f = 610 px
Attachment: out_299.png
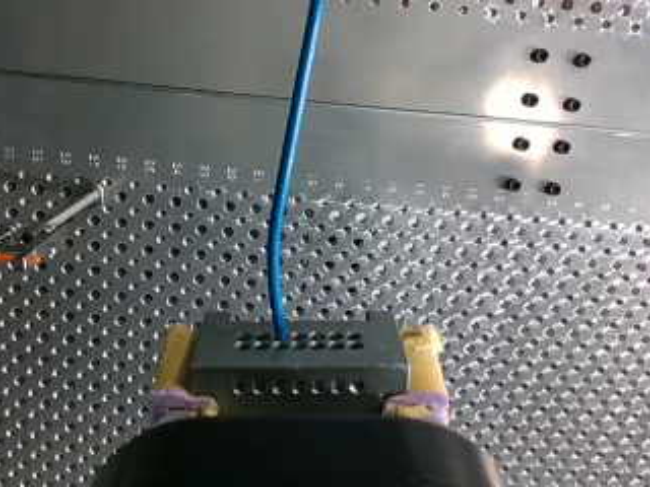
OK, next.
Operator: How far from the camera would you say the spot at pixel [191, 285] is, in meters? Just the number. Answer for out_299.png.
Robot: 0.475
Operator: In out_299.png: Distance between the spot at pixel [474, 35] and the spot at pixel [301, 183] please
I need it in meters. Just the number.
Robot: 0.157
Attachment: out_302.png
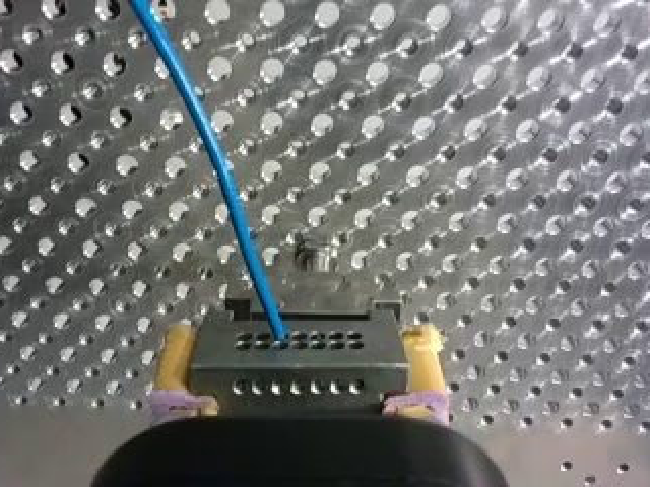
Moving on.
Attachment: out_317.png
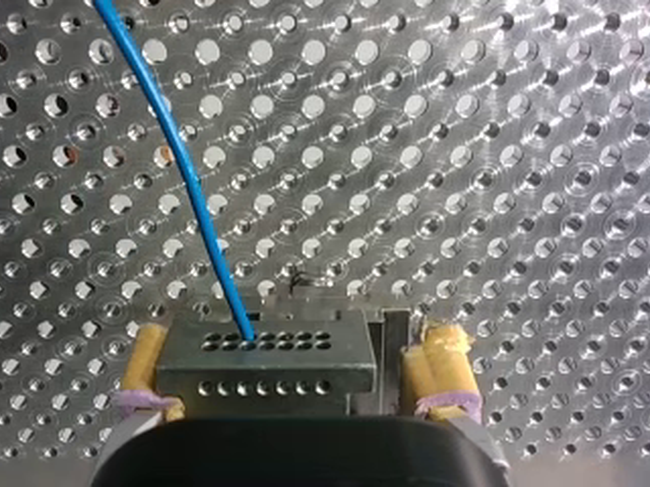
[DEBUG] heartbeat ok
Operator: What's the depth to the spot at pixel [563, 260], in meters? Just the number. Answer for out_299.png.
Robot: 0.489
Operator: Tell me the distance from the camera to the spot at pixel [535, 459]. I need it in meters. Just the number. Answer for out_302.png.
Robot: 0.350
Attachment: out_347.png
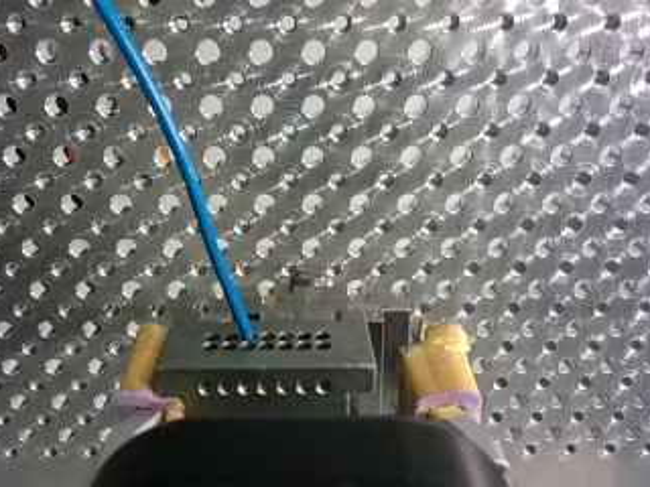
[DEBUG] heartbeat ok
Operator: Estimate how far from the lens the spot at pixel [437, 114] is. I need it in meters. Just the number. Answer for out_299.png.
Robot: 0.448
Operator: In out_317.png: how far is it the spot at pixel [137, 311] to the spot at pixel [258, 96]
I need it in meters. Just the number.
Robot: 0.115
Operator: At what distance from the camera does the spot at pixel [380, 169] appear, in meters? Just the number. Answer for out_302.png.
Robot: 0.265
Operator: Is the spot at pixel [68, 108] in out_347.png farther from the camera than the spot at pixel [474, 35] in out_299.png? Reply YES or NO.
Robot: NO
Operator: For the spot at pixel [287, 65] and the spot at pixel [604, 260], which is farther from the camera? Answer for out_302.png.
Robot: spot at pixel [604, 260]
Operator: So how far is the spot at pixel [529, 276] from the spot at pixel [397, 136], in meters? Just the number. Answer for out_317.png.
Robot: 0.095
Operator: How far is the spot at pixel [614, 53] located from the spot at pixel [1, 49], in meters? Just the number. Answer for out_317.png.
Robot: 0.244
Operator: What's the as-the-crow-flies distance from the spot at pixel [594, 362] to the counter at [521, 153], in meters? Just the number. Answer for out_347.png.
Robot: 0.120
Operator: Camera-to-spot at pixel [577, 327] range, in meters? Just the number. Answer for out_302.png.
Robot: 0.309
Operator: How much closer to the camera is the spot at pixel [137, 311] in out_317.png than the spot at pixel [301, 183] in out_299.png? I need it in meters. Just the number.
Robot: 0.175
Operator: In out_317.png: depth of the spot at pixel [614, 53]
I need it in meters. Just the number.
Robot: 0.255
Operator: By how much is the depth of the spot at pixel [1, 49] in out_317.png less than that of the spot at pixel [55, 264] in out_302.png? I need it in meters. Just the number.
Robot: 0.045
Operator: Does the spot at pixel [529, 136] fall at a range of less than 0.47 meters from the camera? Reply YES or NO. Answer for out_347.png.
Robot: YES
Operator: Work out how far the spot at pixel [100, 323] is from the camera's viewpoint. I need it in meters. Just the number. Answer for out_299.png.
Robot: 0.479
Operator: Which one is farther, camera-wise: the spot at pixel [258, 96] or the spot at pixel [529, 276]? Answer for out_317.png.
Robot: spot at pixel [529, 276]
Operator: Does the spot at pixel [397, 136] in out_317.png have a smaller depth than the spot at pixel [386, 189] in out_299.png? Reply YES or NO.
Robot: YES
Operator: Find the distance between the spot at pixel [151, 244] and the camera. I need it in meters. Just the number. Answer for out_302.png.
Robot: 0.280
